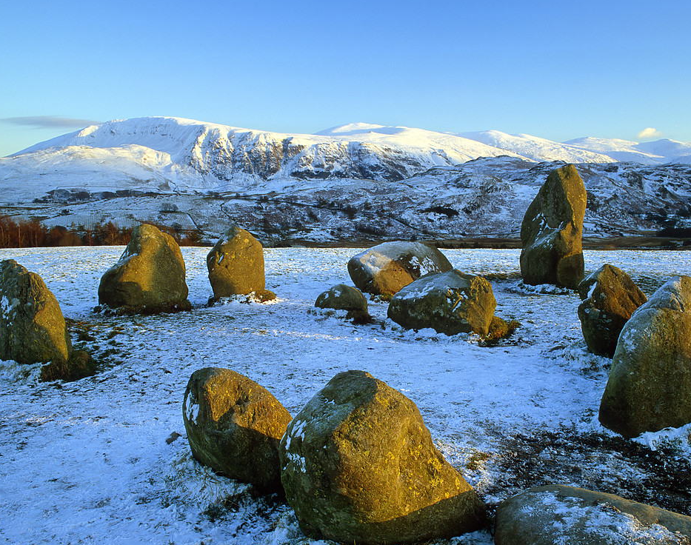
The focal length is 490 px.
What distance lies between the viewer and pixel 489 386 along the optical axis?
9149 millimetres

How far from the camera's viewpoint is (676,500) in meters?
5.51

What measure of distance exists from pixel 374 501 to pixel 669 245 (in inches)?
1765

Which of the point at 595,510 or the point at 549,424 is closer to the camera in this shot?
the point at 595,510

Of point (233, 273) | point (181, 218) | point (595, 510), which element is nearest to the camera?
point (595, 510)

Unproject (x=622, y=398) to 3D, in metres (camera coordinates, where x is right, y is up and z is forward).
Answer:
(4.05, -1.84, 6.94)

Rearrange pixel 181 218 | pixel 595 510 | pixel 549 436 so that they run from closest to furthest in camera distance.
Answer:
1. pixel 595 510
2. pixel 549 436
3. pixel 181 218

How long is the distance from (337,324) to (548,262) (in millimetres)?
8940

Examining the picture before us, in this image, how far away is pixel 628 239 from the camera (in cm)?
5270

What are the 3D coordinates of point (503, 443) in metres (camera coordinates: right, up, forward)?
(2.31, -2.51, 6.92)

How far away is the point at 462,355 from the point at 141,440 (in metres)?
7.07

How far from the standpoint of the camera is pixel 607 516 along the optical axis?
404cm

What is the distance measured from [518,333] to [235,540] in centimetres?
990

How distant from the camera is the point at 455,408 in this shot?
8138 mm

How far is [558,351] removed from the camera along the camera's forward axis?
435 inches

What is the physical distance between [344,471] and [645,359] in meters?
4.97

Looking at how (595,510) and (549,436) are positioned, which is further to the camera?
(549,436)

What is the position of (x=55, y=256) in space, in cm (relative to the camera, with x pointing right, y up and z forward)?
(-1410, 69, 2453)

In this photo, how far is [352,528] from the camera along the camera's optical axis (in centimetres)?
445

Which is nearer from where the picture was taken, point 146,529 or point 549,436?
point 146,529

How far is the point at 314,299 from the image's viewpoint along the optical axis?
1753 centimetres

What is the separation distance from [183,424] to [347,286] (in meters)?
8.36

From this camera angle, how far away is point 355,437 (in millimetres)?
4406
